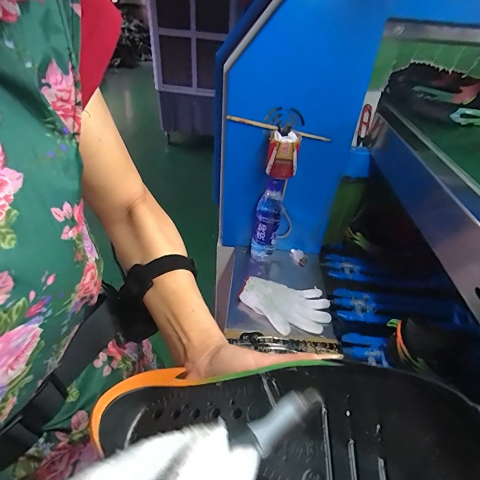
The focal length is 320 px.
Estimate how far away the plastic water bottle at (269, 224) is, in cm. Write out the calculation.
Edges: (276, 179), (257, 260)
Actual size ≈ 21.2 cm
Size in pixels = √((276 - 257)² + (260 - 179)²) = 83 px
Distance from the camera = focal length · actual size / size in pixels = 320 · 21.2 / 83 = 81.7 cm
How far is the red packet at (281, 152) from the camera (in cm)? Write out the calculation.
Edges: (291, 130), (284, 179)
Actual size ≈ 10.6 cm
Size in pixels = √((291 - 284)² + (179 - 130)²) = 49 px
Distance from the camera = focal length · actual size / size in pixels = 320 · 10.6 / 49 = 69.2 cm
